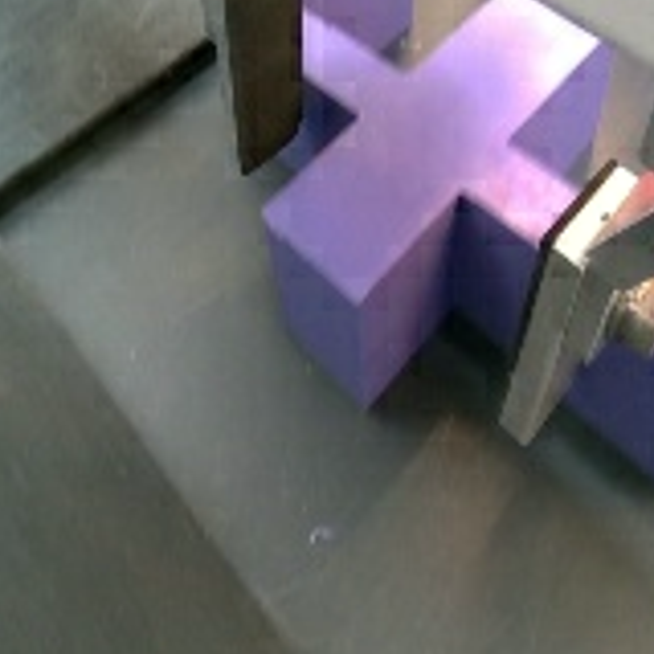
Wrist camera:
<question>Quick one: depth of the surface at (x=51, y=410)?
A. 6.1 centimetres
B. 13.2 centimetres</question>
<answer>B.</answer>
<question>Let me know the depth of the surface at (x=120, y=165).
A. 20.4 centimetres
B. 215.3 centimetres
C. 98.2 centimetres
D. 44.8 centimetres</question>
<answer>A.</answer>
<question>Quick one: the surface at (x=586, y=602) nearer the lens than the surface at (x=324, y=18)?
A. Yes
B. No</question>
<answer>A.</answer>
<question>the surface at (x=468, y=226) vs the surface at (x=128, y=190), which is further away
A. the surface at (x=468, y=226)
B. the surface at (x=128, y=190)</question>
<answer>B.</answer>
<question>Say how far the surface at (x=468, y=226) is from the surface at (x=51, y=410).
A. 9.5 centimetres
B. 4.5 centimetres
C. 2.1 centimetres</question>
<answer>A.</answer>
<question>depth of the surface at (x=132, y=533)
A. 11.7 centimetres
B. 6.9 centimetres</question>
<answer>A.</answer>
